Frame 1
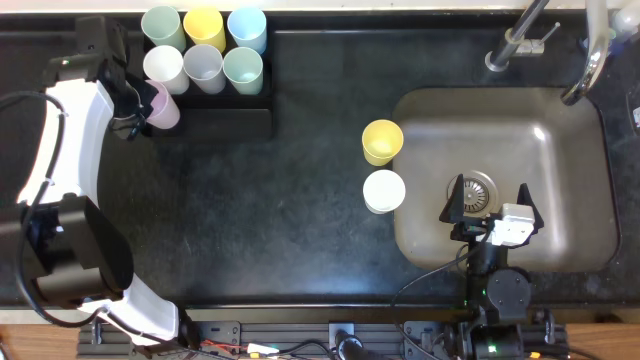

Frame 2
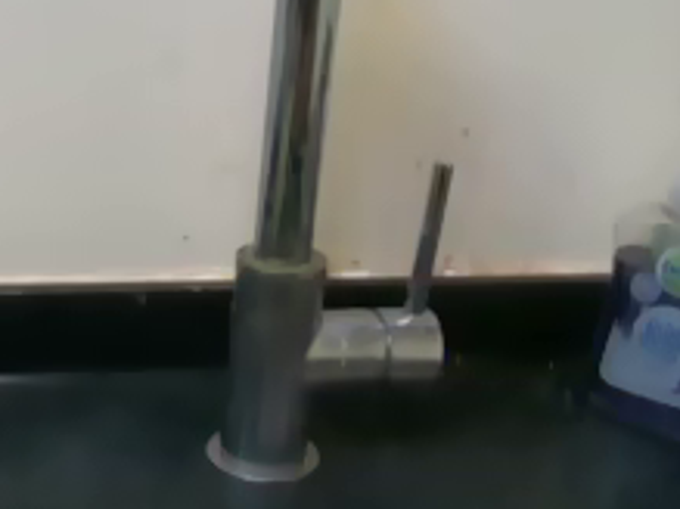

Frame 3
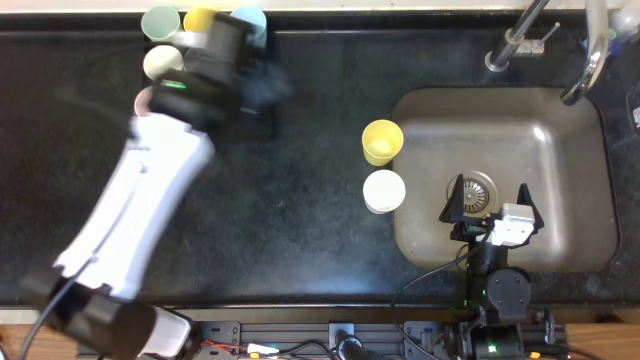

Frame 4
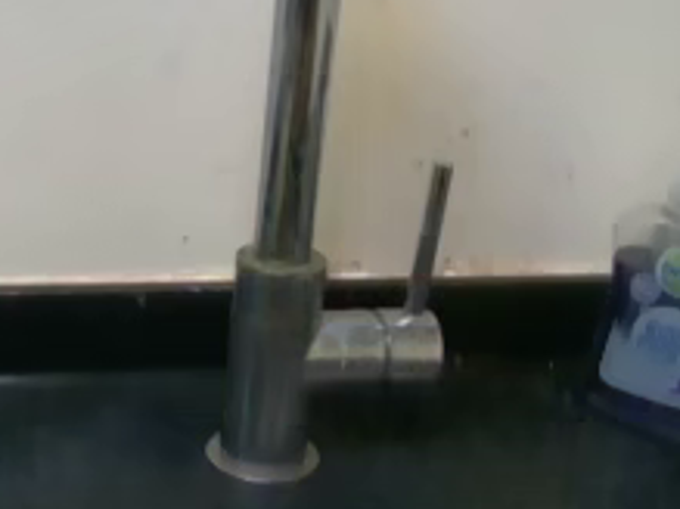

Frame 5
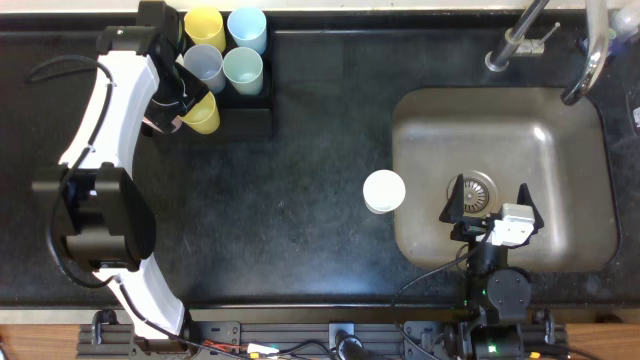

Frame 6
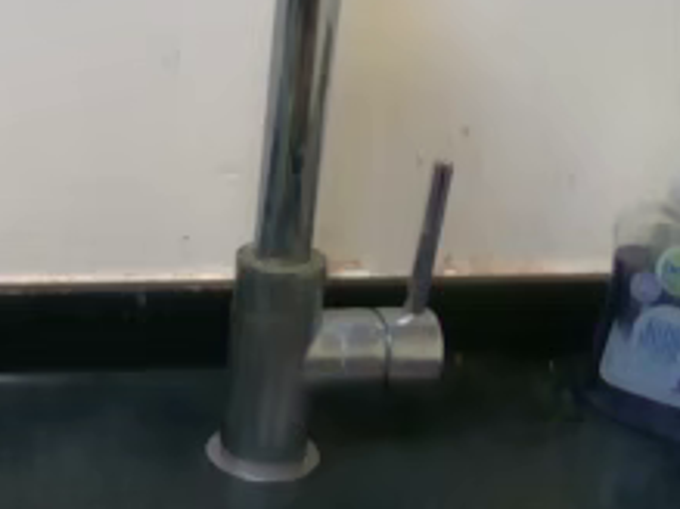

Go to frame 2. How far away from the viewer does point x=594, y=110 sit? 551mm
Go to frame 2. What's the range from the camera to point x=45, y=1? 447mm
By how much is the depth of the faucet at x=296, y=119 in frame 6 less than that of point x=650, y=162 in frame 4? 177mm
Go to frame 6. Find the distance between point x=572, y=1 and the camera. 528mm
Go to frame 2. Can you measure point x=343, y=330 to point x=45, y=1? 197mm
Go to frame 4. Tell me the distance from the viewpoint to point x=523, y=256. 565mm
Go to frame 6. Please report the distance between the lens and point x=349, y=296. 508mm
